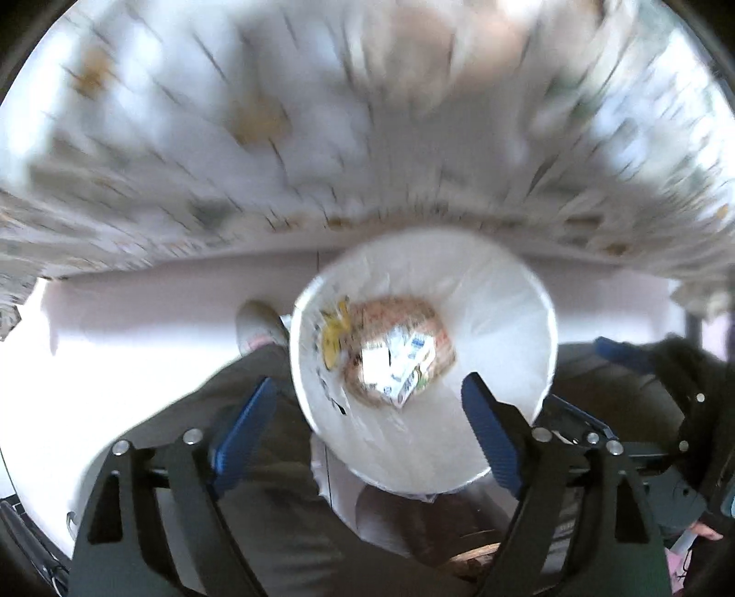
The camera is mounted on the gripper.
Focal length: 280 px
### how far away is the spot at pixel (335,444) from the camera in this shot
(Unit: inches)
8.9 inches.

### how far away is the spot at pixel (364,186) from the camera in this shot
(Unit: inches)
5.1 inches.

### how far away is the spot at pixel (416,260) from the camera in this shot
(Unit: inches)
11.4 inches.

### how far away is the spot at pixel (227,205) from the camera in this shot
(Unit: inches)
5.2 inches.

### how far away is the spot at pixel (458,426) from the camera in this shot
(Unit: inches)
12.7 inches.

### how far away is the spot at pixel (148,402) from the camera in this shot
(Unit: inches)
17.9 inches.

